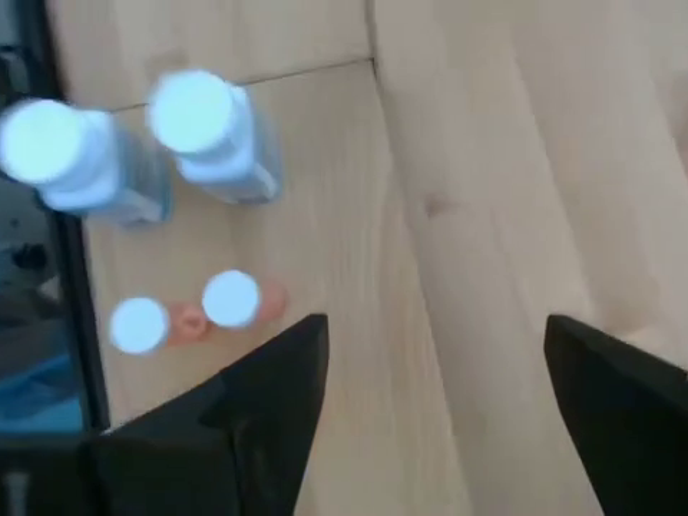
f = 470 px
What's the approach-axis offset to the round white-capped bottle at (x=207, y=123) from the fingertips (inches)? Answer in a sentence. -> Ignoring sideways offset, the round white-capped bottle at (x=207, y=123) is ahead of the fingertips along the gripper's pointing direction by 4.7 in.
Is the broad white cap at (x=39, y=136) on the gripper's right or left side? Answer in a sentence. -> In the photo, the broad white cap at (x=39, y=136) is found to the left of the gripper.
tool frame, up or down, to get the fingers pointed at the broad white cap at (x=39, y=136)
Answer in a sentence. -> For pointing at the broad white cap at (x=39, y=136), the required vertical shift in the gripper's frame is up.
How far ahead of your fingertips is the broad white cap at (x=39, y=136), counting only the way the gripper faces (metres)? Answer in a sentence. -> Only counting the approach direction, the broad white cap at (x=39, y=136) is forward of the fingertip plane by 0.114 m.
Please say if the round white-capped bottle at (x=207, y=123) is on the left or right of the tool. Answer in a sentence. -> In the photo, the round white-capped bottle at (x=207, y=123) is found to the left of the gripper.
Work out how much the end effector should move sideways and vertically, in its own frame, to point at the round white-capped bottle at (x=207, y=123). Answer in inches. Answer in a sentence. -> The sideways and vertical offset from the gripper's axis to the round white-capped bottle at (x=207, y=123) is 3.7 in left and 1.5 in up.
